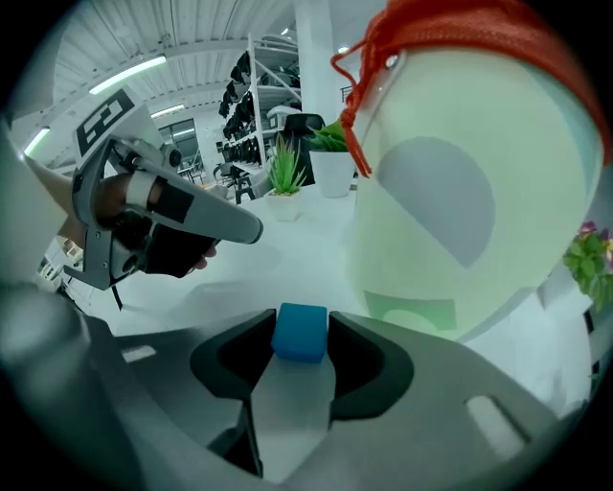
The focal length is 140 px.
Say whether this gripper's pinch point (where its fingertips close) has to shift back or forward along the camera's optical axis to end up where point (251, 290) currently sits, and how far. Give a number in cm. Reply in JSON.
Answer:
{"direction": "forward", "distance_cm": 3.1}

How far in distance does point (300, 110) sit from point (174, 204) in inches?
65.01

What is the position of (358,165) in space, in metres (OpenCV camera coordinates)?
(0.028, -0.041, 0.069)

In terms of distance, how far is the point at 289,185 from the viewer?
0.209m

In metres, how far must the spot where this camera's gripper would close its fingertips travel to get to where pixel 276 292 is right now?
0.035

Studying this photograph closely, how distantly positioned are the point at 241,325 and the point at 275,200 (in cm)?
18.2

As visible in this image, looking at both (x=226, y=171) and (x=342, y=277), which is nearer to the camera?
(x=342, y=277)

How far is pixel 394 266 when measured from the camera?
0.241 feet

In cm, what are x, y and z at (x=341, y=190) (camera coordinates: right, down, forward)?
(7.8, -11.1, 29.6)

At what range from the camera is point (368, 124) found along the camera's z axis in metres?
0.062

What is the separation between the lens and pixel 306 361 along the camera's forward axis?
9.3 centimetres

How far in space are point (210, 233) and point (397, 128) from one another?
0.121 metres

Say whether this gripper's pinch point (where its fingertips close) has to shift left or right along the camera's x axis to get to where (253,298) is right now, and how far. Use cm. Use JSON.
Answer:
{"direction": "left", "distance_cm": 4.2}

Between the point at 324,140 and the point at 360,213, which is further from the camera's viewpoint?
the point at 324,140

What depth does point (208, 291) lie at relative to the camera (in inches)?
5.42

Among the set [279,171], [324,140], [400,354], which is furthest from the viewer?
[324,140]

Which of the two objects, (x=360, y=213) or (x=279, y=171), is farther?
(x=279, y=171)

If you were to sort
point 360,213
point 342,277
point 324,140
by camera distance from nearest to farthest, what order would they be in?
point 360,213
point 342,277
point 324,140

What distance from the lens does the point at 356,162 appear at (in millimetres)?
69

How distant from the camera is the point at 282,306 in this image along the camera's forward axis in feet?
0.319

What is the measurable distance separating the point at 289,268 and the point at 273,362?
0.092m

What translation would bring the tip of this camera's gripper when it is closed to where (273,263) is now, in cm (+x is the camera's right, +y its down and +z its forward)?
(-3.0, -2.9, 5.8)

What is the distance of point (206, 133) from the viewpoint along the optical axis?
334.4cm

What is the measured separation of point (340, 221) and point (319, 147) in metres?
0.165

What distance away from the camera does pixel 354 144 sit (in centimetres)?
6.5

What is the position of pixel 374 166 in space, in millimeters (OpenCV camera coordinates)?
(38, -42, 70)

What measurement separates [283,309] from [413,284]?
83 mm
